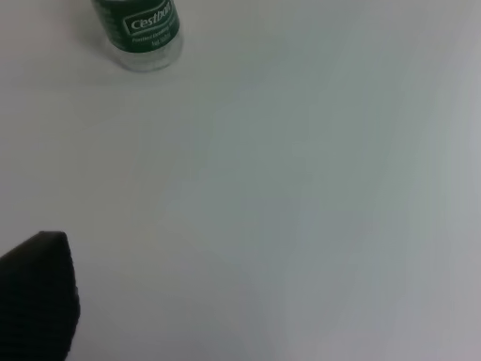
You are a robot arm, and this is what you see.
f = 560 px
How far ahead along the tool axis is the bottle at x=130, y=7 from the TCP? I need it in inches. No need to be exact. Don't use digits. Twelve inches.
If I want the fingers aimed exactly at the bottle at x=130, y=7, how do I shift them without going forward? I need it in inches. No need to be exact. Don't use digits. Five inches left / zero inches up.
